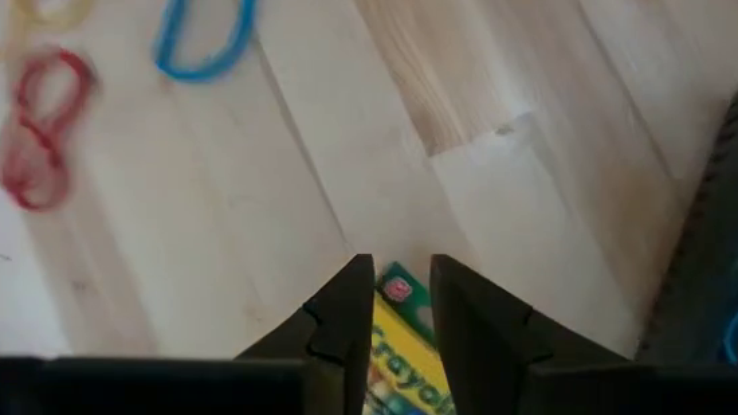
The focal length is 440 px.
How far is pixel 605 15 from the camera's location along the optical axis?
168 millimetres

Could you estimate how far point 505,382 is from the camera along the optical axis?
0.210 feet

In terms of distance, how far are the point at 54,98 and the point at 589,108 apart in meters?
0.232

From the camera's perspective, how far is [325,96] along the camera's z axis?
0.180 metres

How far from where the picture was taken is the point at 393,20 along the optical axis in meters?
0.178

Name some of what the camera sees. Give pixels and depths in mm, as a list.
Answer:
- yellow-green crayon box (401,356): 163 mm

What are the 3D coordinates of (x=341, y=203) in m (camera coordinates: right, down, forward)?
(-0.011, -0.002, 0.178)

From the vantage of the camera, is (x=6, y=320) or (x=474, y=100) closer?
(x=474, y=100)

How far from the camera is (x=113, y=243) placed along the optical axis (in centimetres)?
19.0

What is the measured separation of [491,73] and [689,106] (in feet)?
0.241

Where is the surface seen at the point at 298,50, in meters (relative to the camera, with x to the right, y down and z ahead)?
(-0.030, -0.066, 0.182)

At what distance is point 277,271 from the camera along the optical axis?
181mm

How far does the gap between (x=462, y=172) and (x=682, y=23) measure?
0.327 ft

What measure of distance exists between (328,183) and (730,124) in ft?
0.482

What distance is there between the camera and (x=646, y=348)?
0.153m

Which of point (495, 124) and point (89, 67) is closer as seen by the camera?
point (495, 124)

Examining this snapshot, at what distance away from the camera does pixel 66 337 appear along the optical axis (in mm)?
191
